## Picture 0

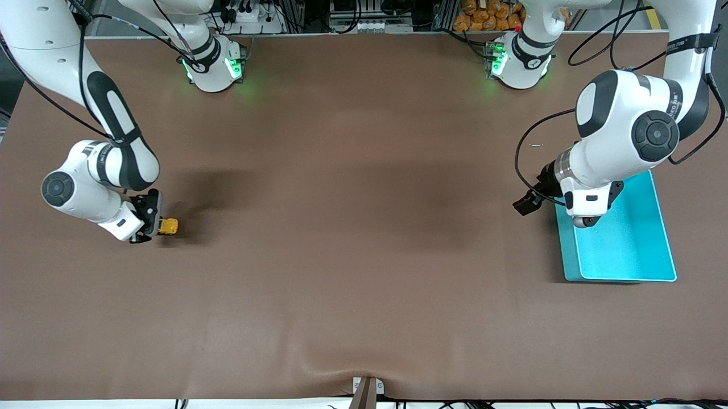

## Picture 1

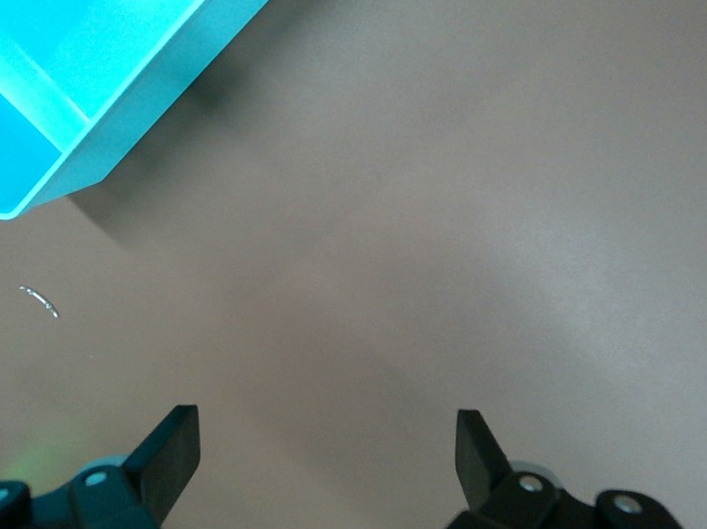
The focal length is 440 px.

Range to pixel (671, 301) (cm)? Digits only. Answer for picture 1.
38.1
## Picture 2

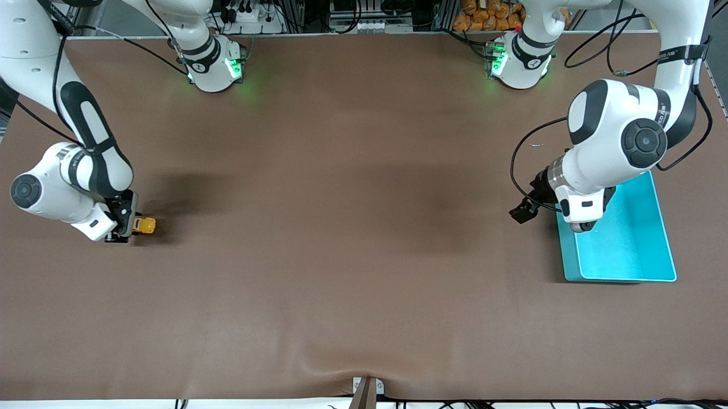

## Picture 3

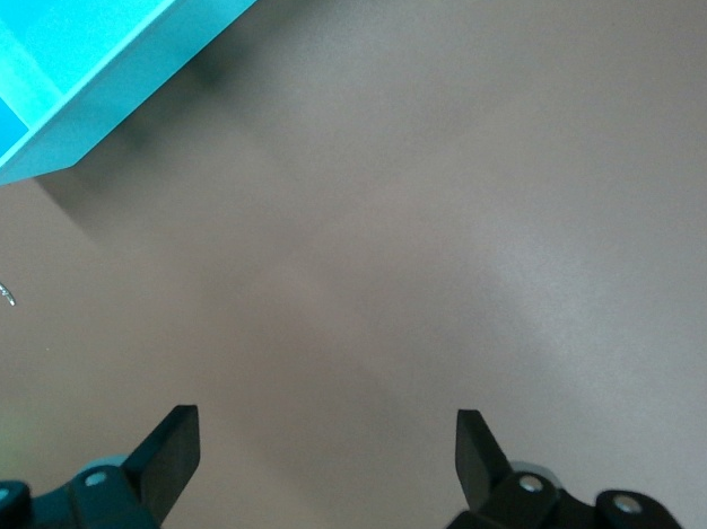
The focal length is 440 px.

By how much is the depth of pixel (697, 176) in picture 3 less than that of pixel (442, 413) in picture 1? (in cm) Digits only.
9.4
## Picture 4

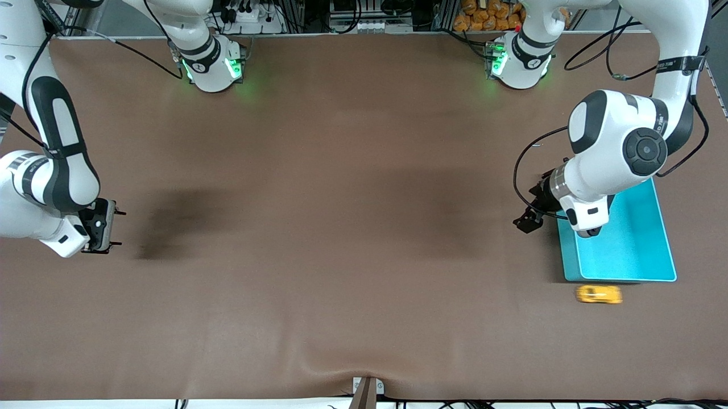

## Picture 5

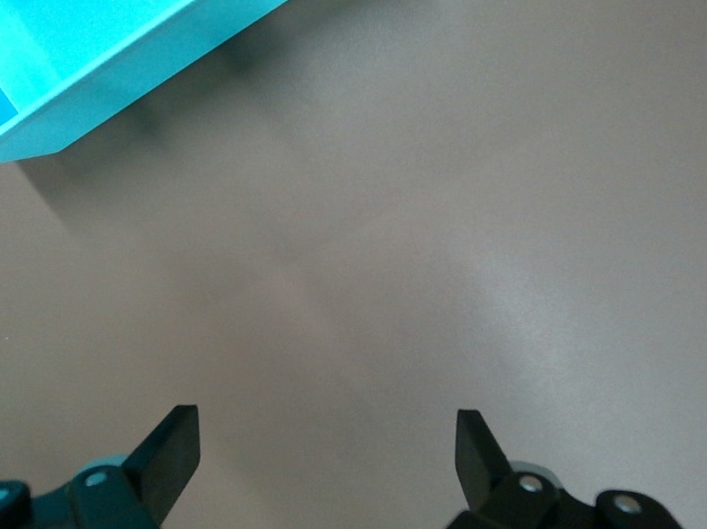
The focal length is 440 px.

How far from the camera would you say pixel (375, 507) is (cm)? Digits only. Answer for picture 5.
41.9
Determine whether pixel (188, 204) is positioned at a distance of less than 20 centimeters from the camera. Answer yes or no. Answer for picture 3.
no
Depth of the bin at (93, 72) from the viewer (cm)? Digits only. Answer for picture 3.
23.7
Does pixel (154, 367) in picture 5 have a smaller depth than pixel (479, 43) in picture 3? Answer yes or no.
no
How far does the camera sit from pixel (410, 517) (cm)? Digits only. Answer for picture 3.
44.6
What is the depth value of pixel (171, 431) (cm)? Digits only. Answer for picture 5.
12.9
